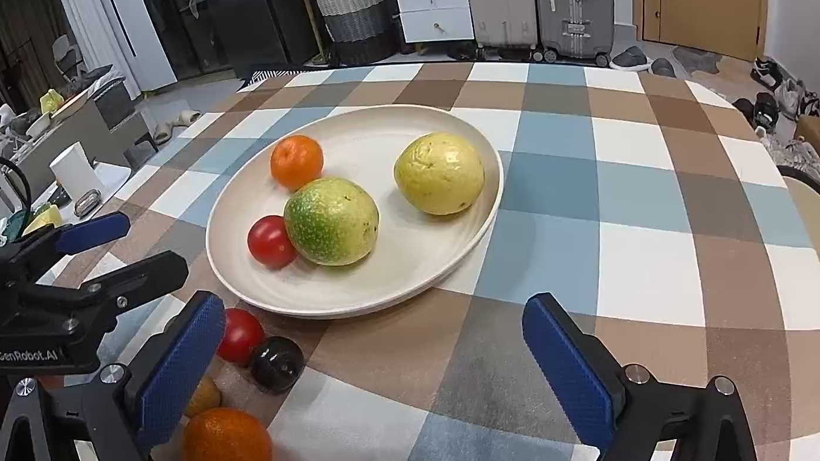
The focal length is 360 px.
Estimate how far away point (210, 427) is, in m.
0.123
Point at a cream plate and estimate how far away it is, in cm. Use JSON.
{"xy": [417, 248], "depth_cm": 22.5}
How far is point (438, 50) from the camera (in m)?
1.835
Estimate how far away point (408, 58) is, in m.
1.912
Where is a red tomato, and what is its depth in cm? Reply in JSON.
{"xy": [267, 240], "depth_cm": 22.3}
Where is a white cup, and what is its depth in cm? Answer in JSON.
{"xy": [73, 174], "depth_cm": 62.3}
